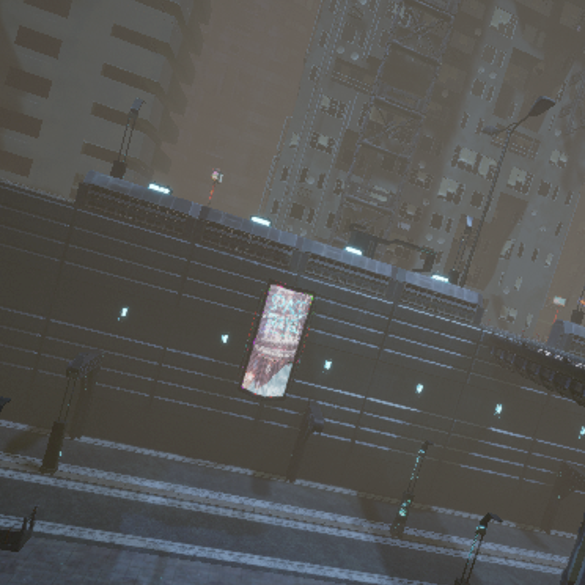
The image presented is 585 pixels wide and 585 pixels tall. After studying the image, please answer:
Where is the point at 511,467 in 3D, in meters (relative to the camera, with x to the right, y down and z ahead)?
(14.63, 11.68, 30.99)

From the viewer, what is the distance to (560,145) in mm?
43828

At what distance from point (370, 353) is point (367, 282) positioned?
14.0 feet

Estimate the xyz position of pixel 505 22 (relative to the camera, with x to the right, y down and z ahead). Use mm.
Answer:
(18687, -23358, 42774)

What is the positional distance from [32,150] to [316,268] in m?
25.6

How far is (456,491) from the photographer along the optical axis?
3112cm

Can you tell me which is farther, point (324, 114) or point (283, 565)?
point (324, 114)

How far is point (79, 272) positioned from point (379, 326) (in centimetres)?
1662

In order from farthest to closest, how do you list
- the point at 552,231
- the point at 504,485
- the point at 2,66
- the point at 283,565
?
the point at 552,231, the point at 2,66, the point at 504,485, the point at 283,565

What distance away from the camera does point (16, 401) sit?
2934 cm

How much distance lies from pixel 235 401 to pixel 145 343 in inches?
232

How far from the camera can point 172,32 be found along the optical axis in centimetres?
4171

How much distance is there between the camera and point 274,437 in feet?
99.1

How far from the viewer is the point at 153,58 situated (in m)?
41.7

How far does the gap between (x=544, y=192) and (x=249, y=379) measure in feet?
108

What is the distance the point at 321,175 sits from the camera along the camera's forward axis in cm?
4319

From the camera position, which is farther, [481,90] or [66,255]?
[481,90]

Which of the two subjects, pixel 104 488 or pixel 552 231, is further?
pixel 552 231

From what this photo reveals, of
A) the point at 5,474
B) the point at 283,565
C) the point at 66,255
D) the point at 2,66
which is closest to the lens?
the point at 283,565

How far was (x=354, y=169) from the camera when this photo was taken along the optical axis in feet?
146

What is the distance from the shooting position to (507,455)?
3089cm

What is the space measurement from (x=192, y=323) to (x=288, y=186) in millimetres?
18956

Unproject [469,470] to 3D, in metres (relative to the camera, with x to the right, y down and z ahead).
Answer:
(11.61, 11.68, 30.84)
